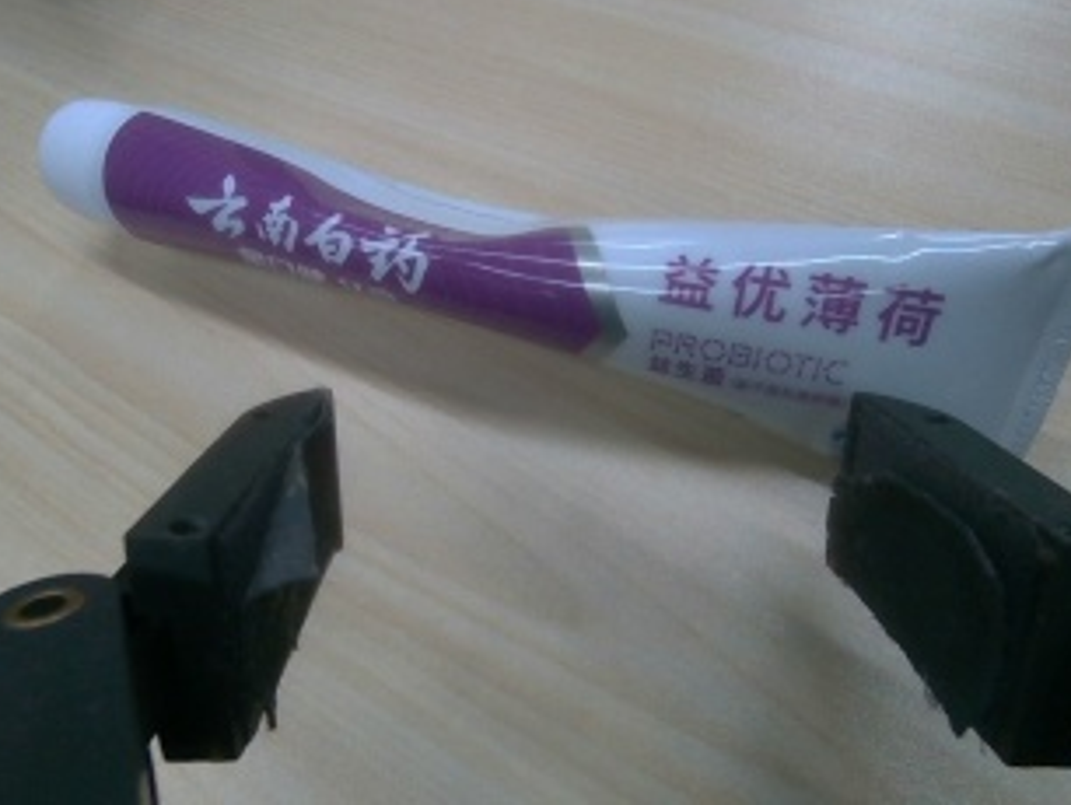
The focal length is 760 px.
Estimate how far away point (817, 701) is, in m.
0.115
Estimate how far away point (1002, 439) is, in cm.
10.9
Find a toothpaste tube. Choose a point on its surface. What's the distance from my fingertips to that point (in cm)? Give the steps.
Where the fingertips would meet: at (576, 429), depth: about 11.2 cm
Toothpaste tube: at (768, 316), depth: about 11.2 cm
Ahead = object depth - fingertip depth = 11.2 - 11.2 = 0.0 cm
Right of the fingertips: about 2.8 cm
Down from the fingertips: about -1.7 cm
Straight-line distance = sqrt(ahead^2 + right^2 + down^2) = sqrt(0.0^2 + 2.8^2 + (-1.7)^2) = 3.3 cm
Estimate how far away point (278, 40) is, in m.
0.208
